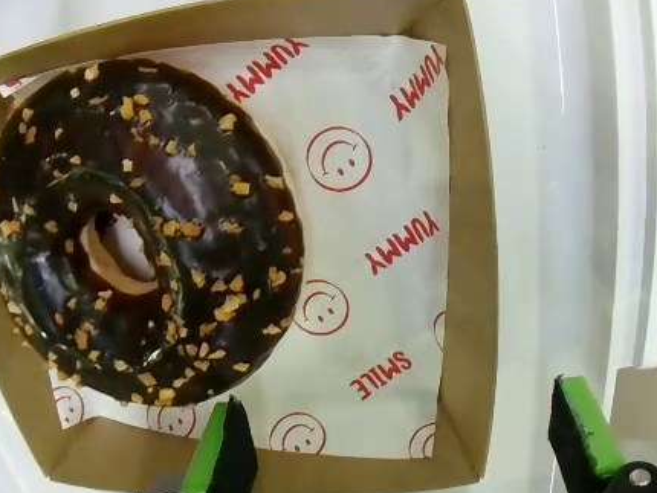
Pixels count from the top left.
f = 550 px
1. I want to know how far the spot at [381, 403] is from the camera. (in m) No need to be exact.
approx. 0.17 meters
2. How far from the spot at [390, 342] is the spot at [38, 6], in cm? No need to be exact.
approx. 14 centimeters
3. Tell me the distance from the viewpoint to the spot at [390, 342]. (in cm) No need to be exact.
approx. 16 centimeters
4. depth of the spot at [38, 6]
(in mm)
approx. 134 millimeters
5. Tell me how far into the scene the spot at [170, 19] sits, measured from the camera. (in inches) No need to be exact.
approx. 5 inches
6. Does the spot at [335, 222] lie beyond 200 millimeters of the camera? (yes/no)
no
